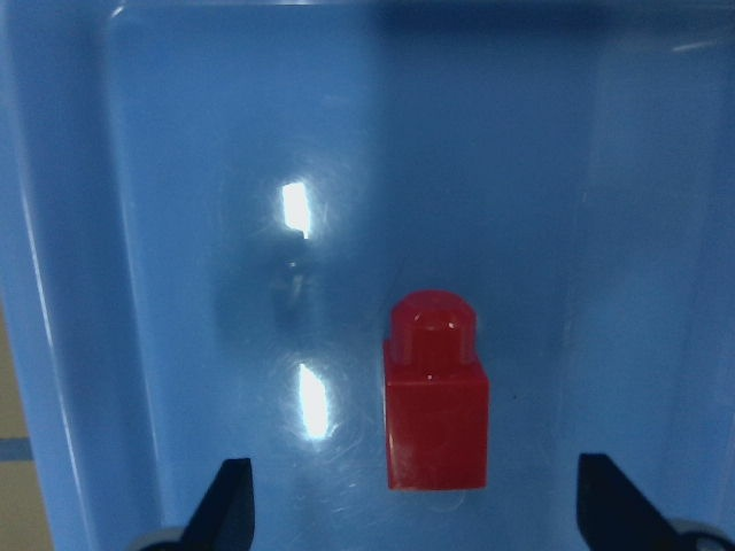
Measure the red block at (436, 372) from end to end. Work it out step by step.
True size ≈ 6.2 cm
Edges: (434, 290), (439, 489)
Apparent size = sqrt((439 - 434)^2 + (489 - 290)^2) = 199 px
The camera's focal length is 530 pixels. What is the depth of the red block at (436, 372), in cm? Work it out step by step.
Depth = focal length * true size / apparent size = 530 * 6.2 / 199 = 16.5 cm
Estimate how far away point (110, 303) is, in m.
0.172
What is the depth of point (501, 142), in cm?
16.7
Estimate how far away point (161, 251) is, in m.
0.176
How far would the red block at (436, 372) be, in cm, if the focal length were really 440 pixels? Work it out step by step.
Depth = focal length * true size / apparent size = 440 * 6.2 / 199 = 13.7 cm
